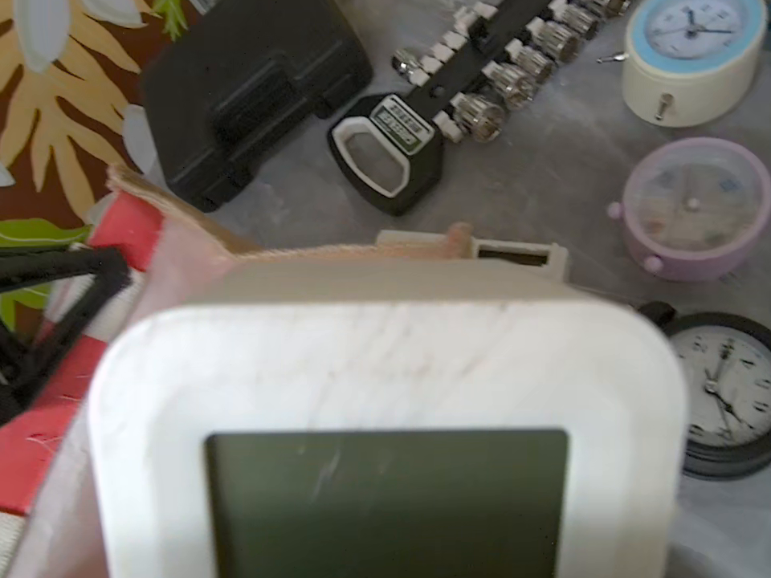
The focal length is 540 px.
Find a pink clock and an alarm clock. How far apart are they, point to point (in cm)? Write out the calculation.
Pink clock: at (692, 211), depth ≈ 35.7 cm
Alarm clock: at (703, 27), depth ≈ 36.9 cm
Gap across the image ≈ 12.0 cm
Depth gap = 36.9 − 35.7 = 1.2 cm
Total distance = √(gap across the image² + depth gap²) = √(12.0² + 1.2²) = 12.1 cm
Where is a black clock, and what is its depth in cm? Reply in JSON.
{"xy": [740, 364], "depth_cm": 30.8}
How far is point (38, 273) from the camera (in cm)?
23.6
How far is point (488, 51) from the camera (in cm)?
47.5
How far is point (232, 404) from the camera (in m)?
0.062
